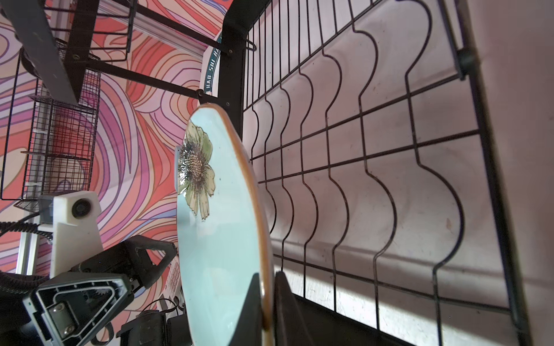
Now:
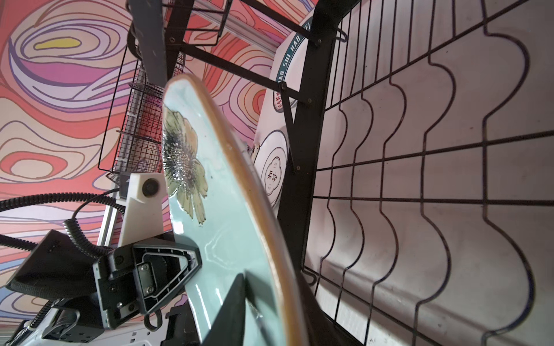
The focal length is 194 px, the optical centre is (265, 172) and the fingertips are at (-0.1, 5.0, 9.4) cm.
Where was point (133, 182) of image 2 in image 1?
[58, 206]
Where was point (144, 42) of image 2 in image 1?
[40, 67]
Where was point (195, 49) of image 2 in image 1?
[105, 65]
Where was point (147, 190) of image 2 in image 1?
[77, 212]
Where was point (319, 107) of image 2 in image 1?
[238, 109]
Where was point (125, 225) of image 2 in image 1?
[57, 251]
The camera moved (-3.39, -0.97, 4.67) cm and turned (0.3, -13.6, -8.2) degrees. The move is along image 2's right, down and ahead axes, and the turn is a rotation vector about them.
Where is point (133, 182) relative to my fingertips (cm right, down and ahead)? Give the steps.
In image 1: (58, 206)
Lens distortion: small
Corrected for the turn = (58, 206) rotated by (-0.3, 13.6, 8.2) degrees = (136, 179)
Shift in x = 136 - 133 = 3 px, too small to triangulate
Depth by eye: about 21.6 cm
Right of the camera = (x - centre x) * depth / focal length = (133 - 265) * 21.6 / 194 = -14.7 cm
Down from the camera = (y - centre y) * depth / focal length = (182 - 172) * 21.6 / 194 = 1.1 cm
Offset = (right, down, depth) - fingertips = (-14.7, 1.1, 21.6) - (-0.1, 5.0, 9.4) = (-14.6, -3.9, 12.2) cm
Would the fingertips close on that exact spot? no
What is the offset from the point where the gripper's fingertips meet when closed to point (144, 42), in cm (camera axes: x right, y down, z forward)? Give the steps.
In image 1: (40, 67)
Lens distortion: small
Corrected for the turn = (40, 67) rotated by (-0.3, 13.6, 8.2) degrees = (139, 66)
Shift in y = 66 - 42 = 24 px
Pixels from centre = 66 - 172 = -106 px
Depth = (focal length * move down - pixels from centre * move ahead) / shift = (194 * (-0.97) - (-106) * 4.67) / 24 = (-188.18 - (-495.02)) / 24 = 306.84 / 24 = 12.8 cm
Right of the camera: about -8.0 cm
Down from the camera: about -8.1 cm
Offset = (right, down, depth) - fingertips = (-8.0, -8.1, 12.8) - (-0.1, 5.0, 9.4) = (-7.9, -13.1, 3.4) cm
Would the fingertips close on that exact spot? no
